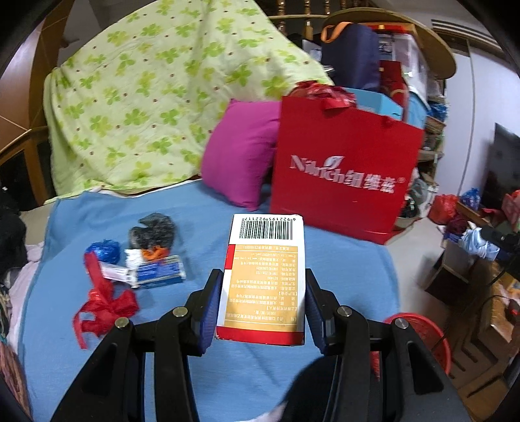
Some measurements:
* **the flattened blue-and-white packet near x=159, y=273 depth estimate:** 31.4 cm
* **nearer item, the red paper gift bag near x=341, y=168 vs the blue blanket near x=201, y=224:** the red paper gift bag
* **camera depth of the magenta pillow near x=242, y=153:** 55.2 cm
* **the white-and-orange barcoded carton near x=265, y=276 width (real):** 4.6 cm
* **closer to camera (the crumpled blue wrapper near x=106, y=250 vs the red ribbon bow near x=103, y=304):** the red ribbon bow
